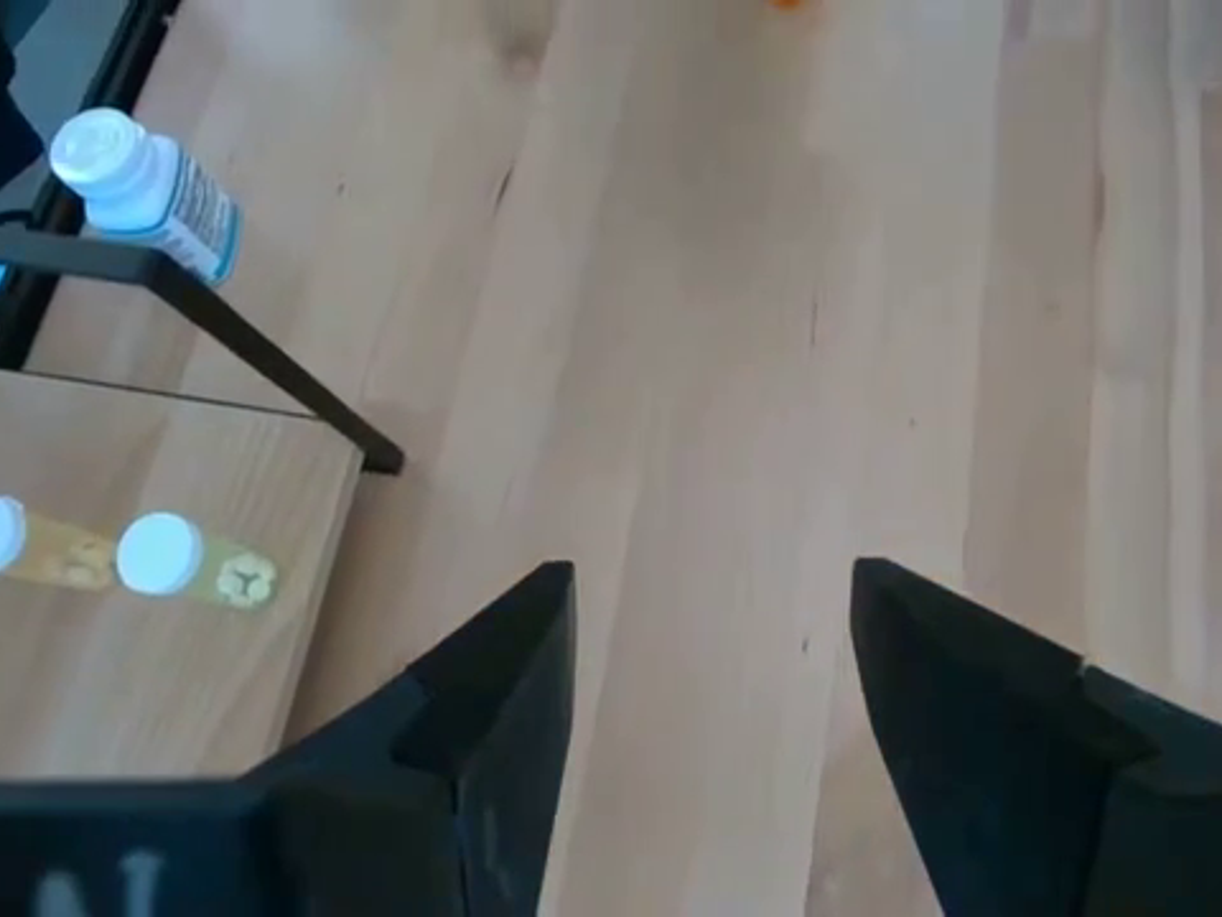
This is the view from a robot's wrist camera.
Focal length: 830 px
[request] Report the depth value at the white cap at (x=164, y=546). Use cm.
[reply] 27.0
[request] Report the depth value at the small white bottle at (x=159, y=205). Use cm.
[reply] 37.4
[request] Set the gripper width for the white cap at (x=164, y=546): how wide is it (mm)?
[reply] 28
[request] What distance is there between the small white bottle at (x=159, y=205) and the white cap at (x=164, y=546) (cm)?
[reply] 18.8
